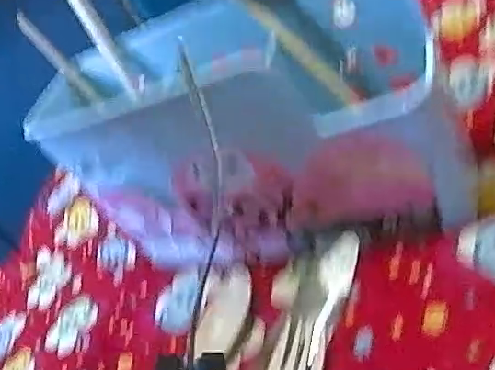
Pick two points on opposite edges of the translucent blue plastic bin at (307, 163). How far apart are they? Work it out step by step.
Real span ≈ 12.7 cm
Opposite edges: (199, 0), (286, 255)
Apparent span = √((286 - 199)² + (255 - 0)²) = 269 px
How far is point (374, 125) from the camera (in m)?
0.193
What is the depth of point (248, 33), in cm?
24.8
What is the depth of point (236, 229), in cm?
26.4
